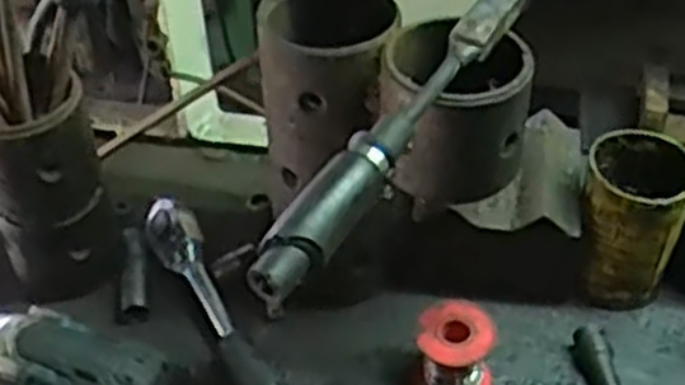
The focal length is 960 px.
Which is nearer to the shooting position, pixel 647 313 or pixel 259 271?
pixel 259 271

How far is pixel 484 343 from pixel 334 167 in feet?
0.710

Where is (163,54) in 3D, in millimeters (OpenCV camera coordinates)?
(-137, -106, 743)

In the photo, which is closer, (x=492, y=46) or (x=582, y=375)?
(x=492, y=46)

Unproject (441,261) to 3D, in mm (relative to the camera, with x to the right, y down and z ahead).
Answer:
(74, 52, 720)

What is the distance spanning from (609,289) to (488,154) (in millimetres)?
206

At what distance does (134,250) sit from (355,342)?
0.619ft

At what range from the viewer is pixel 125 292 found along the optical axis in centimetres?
72.6

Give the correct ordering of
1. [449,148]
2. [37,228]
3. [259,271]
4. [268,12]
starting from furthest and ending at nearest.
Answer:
[37,228], [268,12], [449,148], [259,271]

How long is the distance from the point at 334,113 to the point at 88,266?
10.06 inches

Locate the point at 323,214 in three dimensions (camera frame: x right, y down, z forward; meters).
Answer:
(-0.009, 0.010, 0.453)

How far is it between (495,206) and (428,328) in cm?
10.9

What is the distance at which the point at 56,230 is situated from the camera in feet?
2.303

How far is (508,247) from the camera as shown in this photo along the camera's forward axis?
0.701 meters

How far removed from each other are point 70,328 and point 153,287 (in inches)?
3.57

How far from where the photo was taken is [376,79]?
586mm

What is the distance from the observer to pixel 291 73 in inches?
23.45

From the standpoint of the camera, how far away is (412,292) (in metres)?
0.739

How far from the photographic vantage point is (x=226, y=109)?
0.864 metres

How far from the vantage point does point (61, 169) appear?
0.658 metres

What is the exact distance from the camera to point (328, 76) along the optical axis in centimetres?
58.9

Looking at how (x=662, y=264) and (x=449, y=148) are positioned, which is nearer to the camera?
(x=449, y=148)

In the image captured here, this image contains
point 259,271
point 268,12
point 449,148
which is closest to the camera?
point 259,271
